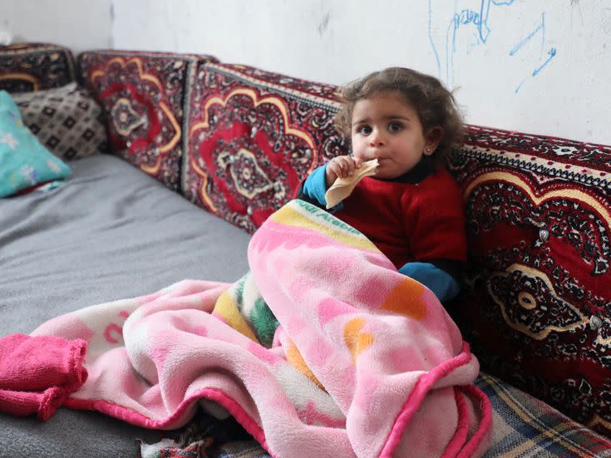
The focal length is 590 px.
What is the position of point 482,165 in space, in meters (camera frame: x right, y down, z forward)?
(0.32, -0.11, 1.06)

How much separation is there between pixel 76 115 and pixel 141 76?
1.11 ft

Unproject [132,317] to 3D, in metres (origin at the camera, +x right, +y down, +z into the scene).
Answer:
(-0.32, 0.16, 1.08)

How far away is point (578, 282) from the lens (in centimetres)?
90

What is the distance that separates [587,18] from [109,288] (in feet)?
3.67

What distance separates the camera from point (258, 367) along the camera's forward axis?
885 mm

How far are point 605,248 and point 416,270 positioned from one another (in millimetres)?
293

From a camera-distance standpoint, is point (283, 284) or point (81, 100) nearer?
point (283, 284)

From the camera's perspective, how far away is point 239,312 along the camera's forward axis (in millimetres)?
1106

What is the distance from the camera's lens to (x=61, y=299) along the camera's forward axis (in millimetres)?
1296

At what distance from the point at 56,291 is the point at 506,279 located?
96 cm

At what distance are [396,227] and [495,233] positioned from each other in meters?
0.19

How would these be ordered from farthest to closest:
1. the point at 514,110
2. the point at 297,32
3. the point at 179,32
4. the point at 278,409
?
1. the point at 179,32
2. the point at 297,32
3. the point at 514,110
4. the point at 278,409

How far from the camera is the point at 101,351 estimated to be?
1.08 meters

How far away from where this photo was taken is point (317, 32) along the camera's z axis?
63.9 inches

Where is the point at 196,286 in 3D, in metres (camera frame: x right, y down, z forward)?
(-0.22, 0.12, 1.21)

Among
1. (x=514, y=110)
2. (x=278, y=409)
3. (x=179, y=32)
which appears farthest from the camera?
(x=179, y=32)

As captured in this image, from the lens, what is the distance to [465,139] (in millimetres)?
1121

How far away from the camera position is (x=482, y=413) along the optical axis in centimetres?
85

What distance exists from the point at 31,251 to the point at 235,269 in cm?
55

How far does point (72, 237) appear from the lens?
1.62 meters

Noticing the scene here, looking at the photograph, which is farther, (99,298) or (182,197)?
(182,197)

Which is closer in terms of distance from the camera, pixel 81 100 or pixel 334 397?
pixel 334 397
